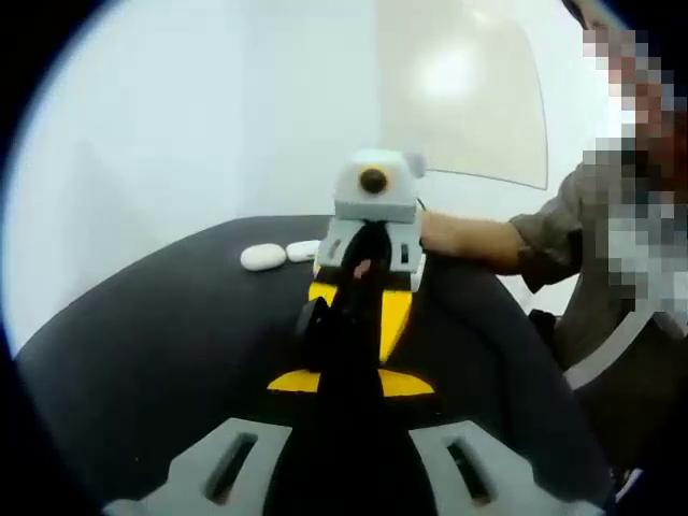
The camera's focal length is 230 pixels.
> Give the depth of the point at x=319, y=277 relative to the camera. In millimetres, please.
174 millimetres
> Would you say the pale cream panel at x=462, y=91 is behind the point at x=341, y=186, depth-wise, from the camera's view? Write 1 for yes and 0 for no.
1
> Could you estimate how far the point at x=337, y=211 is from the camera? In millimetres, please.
218 millimetres
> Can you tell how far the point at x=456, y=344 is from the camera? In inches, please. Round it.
6 inches
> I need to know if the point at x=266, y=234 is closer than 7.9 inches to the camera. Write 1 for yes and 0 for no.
0
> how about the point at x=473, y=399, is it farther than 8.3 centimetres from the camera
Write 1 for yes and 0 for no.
1
